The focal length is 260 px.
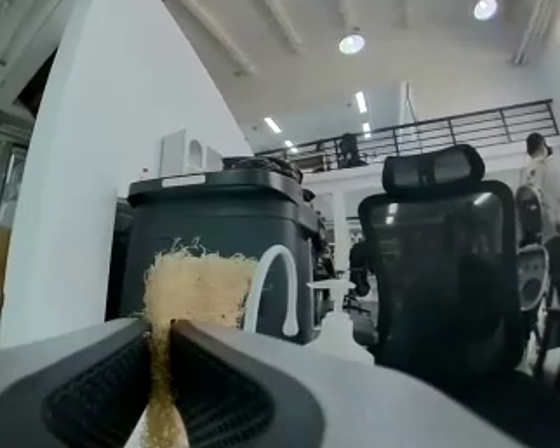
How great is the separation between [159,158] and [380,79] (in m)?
5.353

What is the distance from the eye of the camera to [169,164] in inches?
77.97

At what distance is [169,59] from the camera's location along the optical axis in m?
2.183

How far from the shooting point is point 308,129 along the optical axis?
6.568 metres

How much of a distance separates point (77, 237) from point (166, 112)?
1.939m

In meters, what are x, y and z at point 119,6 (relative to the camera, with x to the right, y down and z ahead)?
(-0.510, -0.809, 0.636)

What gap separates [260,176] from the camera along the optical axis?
2.098ft

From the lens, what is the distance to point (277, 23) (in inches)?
184.17

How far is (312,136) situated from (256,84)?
1.886 m

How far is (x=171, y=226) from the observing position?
2.247 ft

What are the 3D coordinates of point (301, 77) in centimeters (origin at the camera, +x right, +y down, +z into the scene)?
(69.3, -330.3, 578.1)

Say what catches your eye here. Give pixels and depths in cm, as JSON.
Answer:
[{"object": "scrubber", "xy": [185, 296], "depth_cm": 11.5}]

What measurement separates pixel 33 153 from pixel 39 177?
0.431ft

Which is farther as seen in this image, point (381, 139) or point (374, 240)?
point (381, 139)

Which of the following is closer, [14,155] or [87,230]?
[87,230]

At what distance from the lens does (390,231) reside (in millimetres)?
930

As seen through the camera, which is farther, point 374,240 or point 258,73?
point 258,73

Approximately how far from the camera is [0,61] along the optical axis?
1.245 metres
